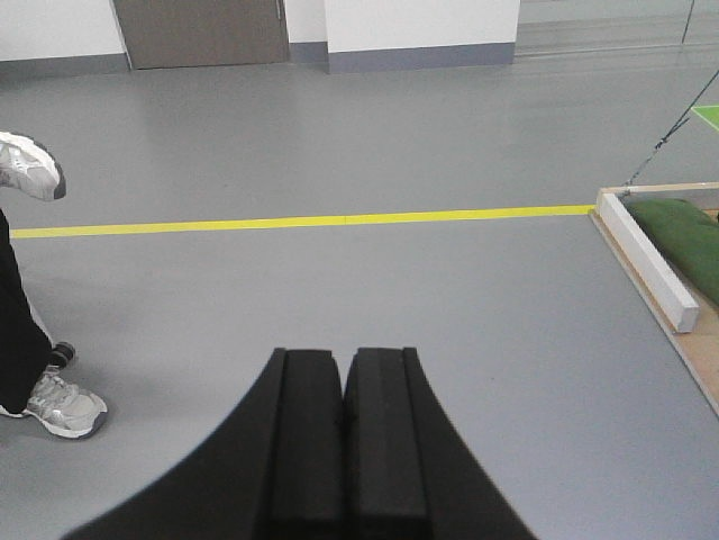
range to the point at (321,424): 11 centimeters
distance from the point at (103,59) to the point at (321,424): 363 centimeters
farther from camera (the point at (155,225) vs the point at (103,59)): The point at (103,59)
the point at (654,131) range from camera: 216 centimeters
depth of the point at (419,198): 188 centimeters
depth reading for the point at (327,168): 211 centimeters
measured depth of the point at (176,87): 301 centimeters
